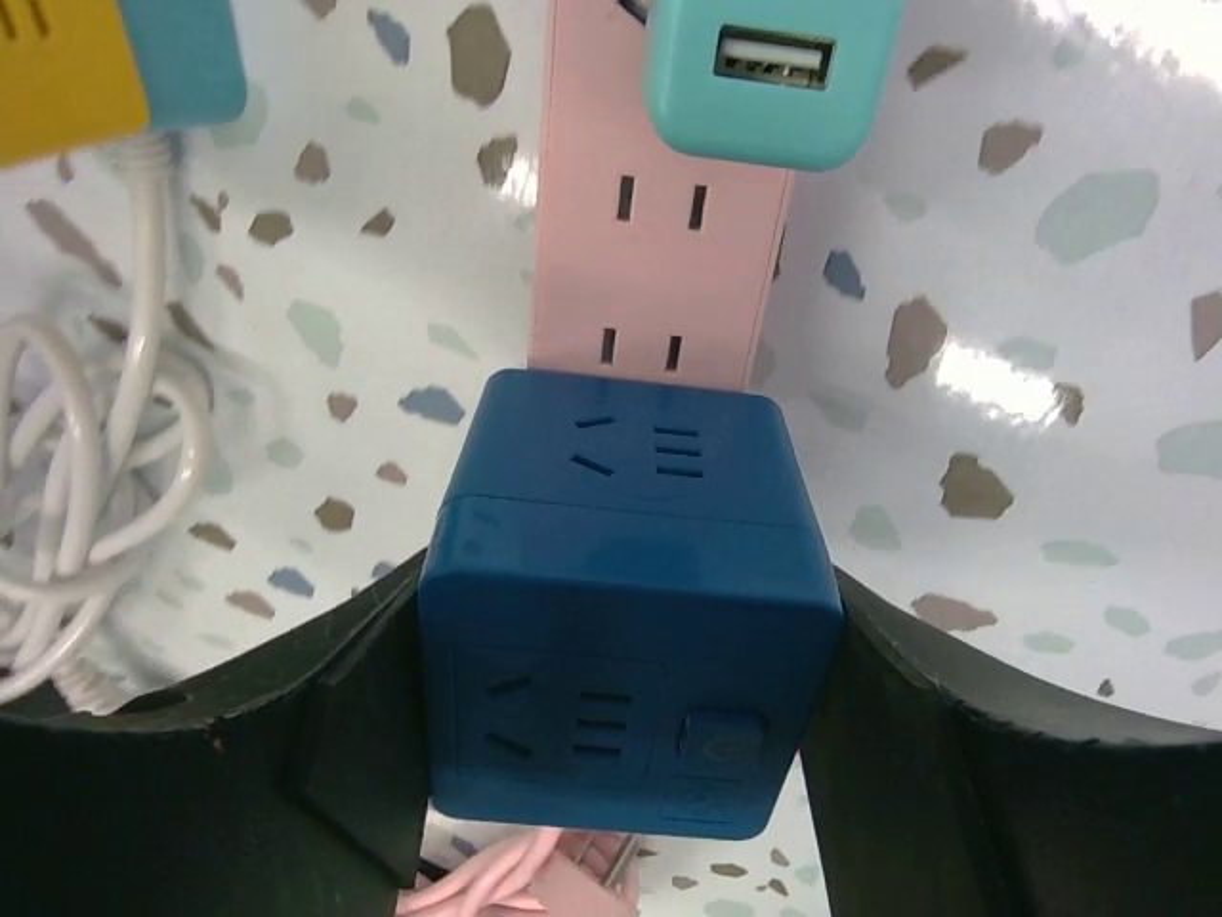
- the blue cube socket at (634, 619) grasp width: 58 millimeters.
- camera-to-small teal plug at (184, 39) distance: 157 millimeters.
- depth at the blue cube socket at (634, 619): 103 millimeters.
